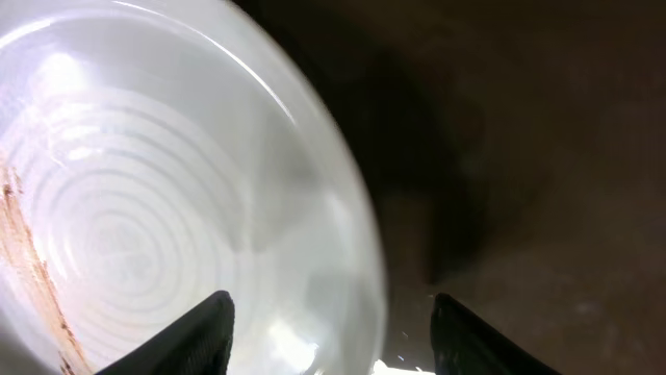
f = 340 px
[INFO] forward reach from the fingertips to the white round shallow plate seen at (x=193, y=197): 27 millimetres
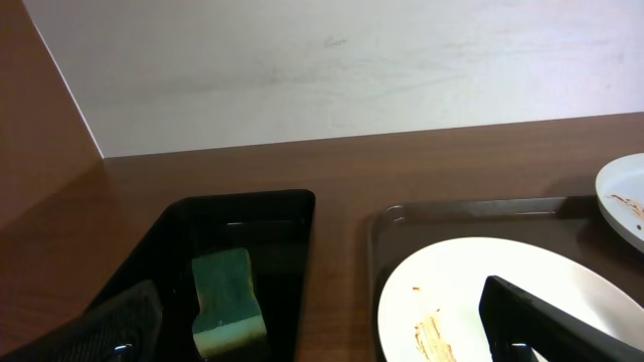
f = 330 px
[INFO] forward reach from the fingertips to the tray seen at (x=559, y=224): 215 millimetres
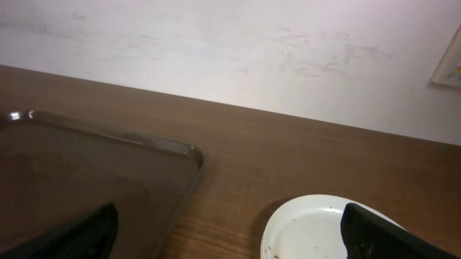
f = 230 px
[INFO] forward reach from the fingertips to the white plate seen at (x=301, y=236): 128 millimetres
